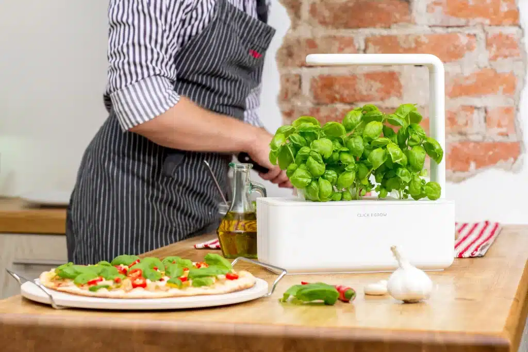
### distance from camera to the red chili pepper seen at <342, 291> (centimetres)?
Close to 143.9 centimetres.

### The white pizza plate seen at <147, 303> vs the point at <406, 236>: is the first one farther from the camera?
no

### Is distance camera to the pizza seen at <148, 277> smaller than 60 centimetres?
no

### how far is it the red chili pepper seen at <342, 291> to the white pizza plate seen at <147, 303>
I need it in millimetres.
That's roughly 262 millimetres.

